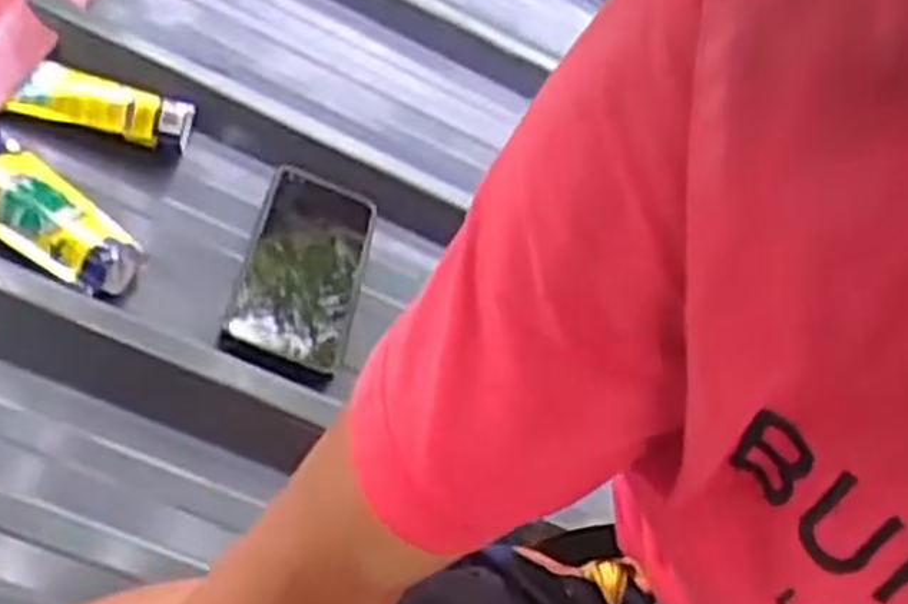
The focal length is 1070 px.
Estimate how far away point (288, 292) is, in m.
0.744
